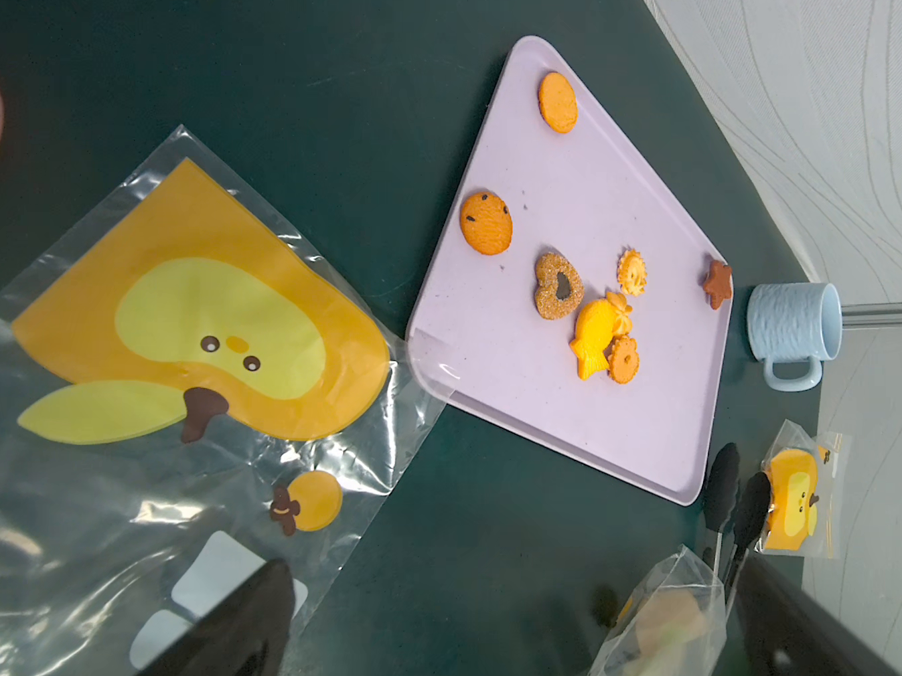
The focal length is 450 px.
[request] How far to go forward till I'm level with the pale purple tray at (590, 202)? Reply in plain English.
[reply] Moving straight along its axis, the tool tip reaches the level of the pale purple tray at (590, 202) after 13.1 inches.
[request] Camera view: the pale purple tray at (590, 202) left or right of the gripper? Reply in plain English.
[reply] Measured against the claw, the pale purple tray at (590, 202) lies right.
